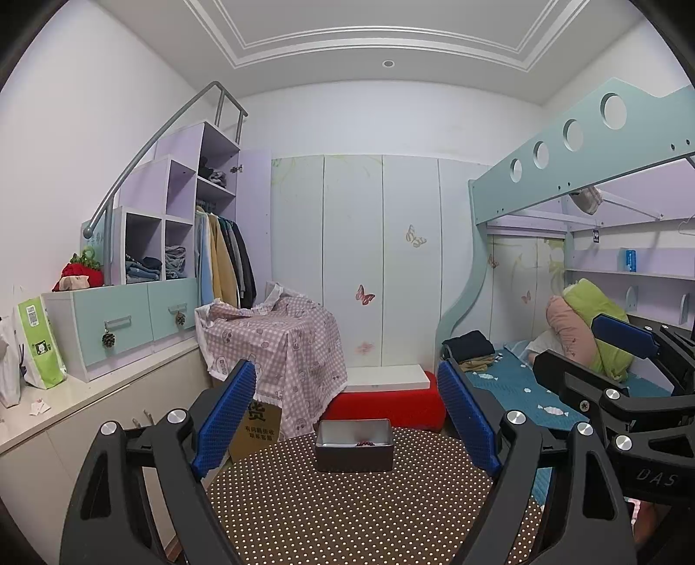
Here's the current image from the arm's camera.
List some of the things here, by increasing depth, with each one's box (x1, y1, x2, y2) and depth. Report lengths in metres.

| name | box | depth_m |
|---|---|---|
| open gray box | [315, 419, 394, 472] | 0.515 |
| folded dark clothes | [126, 267, 160, 281] | 0.806 |
| folded dark clothes | [139, 257, 162, 271] | 0.937 |
| pink checkered cloth | [195, 285, 347, 439] | 1.100 |
| cardboard box | [228, 401, 281, 462] | 1.144 |
| folded dark clothes | [165, 246, 186, 279] | 1.150 |
| tan jacket | [208, 214, 238, 308] | 1.374 |
| folded dark clothes | [208, 170, 227, 188] | 1.521 |
| folded dark clothes | [442, 330, 495, 363] | 1.565 |
| white flat box | [343, 365, 430, 392] | 1.627 |

